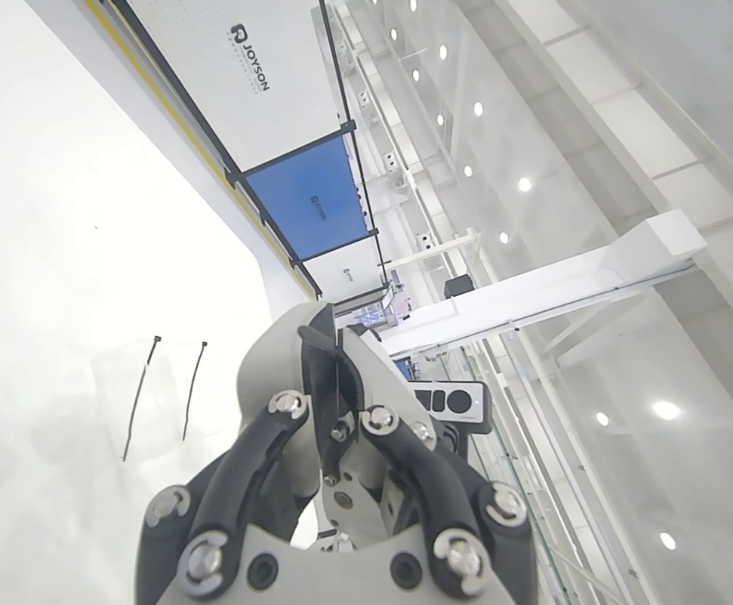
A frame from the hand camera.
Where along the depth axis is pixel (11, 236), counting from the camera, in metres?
The depth is 0.219 m.
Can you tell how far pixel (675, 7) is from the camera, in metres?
I'd estimate 2.695 m.
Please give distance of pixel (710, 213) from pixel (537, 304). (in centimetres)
About 129.8 cm, straight-line.
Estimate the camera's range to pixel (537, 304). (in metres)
Its depth is about 3.177 m.
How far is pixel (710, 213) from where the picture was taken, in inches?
About 108.0 in.
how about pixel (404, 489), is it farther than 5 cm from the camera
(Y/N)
Y
